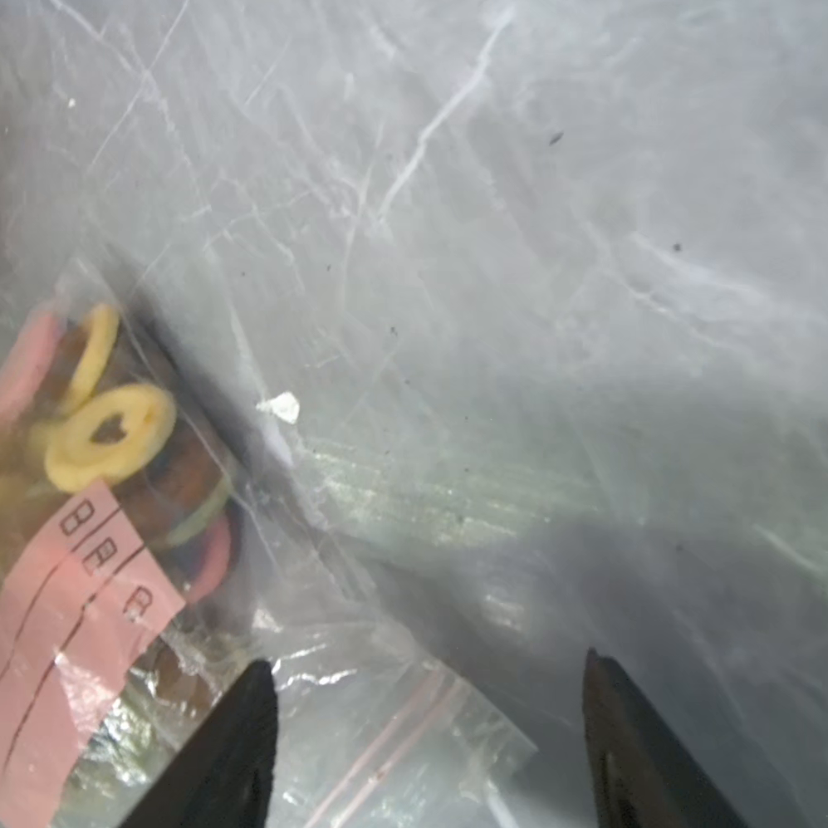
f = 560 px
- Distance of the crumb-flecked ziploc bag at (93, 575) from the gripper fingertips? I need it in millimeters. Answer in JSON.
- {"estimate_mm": 76}
